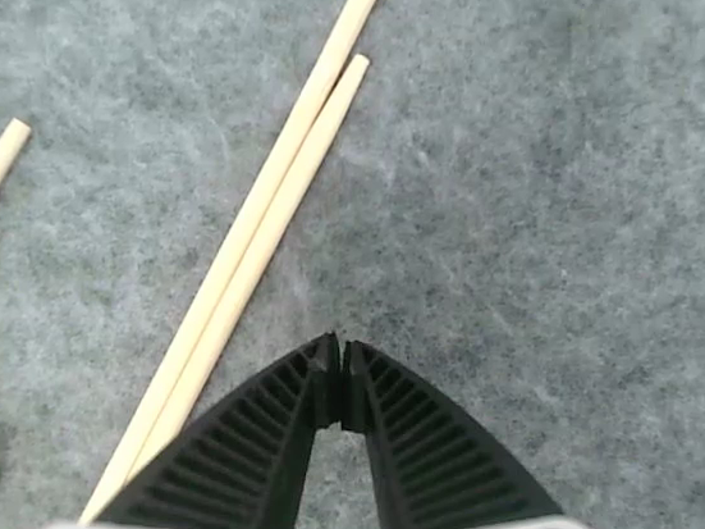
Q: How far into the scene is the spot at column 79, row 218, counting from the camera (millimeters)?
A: 143 millimeters
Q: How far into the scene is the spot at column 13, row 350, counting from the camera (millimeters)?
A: 145 millimeters
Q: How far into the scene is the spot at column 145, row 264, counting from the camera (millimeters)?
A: 142 millimeters
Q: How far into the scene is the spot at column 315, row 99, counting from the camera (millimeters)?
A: 135 millimeters
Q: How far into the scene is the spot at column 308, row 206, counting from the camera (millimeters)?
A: 137 millimeters
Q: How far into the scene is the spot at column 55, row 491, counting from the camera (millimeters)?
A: 144 millimeters
